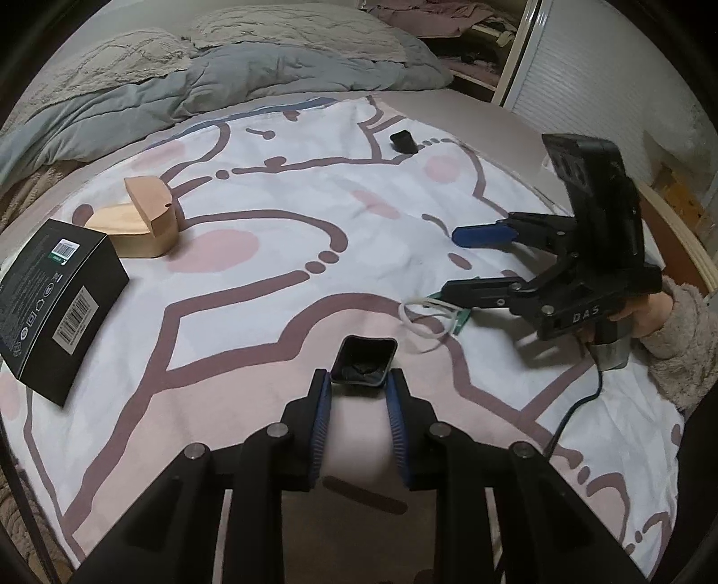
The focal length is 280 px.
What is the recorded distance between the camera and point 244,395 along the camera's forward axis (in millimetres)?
117

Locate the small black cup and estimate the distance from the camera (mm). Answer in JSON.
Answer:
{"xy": [365, 361], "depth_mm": 133}

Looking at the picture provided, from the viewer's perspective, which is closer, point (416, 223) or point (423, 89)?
point (416, 223)

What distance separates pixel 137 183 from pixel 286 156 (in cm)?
15.6

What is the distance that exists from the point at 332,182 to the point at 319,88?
1.664 ft

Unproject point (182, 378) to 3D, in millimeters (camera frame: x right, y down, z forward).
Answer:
(-86, 35, 114)

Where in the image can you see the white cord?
(425, 316)

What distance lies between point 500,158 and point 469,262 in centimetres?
36.7

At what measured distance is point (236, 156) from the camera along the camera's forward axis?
22.9 cm

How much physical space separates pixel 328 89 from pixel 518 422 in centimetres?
74.2

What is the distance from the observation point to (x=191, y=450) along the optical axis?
0.063 m

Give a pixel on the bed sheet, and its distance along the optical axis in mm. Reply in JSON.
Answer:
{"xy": [278, 287], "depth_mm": 157}

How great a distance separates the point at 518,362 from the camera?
0.151 meters

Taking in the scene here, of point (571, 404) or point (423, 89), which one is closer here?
point (571, 404)

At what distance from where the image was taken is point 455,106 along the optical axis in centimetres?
61.4

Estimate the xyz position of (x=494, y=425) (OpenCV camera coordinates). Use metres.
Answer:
(0.074, 0.063, 0.125)

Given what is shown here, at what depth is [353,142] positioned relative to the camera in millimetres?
295

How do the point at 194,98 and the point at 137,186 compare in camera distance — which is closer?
the point at 137,186

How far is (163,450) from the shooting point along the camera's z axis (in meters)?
0.090

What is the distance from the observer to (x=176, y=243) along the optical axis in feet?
0.539
